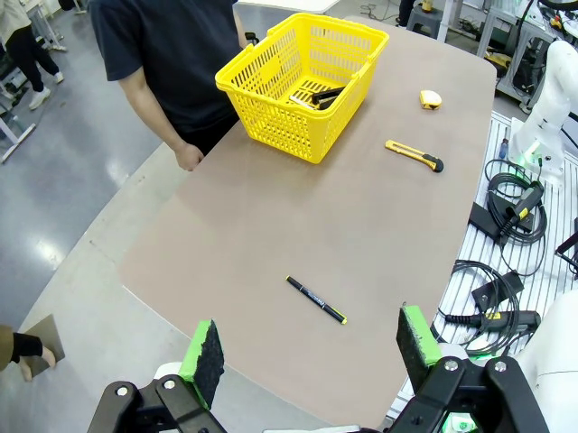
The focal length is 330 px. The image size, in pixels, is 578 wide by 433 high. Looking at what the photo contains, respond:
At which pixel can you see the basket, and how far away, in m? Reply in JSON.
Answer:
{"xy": [272, 108], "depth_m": 0.585}

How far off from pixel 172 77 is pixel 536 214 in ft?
3.593

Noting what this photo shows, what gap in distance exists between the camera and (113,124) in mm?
2194

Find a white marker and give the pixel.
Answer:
[302,100]

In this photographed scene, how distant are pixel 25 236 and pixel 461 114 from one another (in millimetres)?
2519

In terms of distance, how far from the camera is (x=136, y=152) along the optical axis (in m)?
2.015

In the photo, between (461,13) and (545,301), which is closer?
(545,301)

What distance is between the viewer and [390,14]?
2.799 m

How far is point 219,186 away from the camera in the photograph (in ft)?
2.303

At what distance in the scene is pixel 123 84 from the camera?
2.304 ft

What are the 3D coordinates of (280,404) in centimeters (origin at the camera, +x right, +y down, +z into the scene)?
(-2.9, 75.1, 118.8)

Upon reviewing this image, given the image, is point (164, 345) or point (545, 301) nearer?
point (545, 301)

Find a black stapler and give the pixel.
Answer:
[327,93]

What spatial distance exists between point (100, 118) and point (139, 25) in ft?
6.689

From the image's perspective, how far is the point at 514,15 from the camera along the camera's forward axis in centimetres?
140.3

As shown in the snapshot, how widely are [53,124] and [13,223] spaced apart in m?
0.997

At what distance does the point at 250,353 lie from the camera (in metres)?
0.530

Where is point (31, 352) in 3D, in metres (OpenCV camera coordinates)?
(-1.332, 0.686, 1.221)

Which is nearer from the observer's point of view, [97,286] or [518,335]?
[518,335]

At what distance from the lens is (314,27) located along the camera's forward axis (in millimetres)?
731
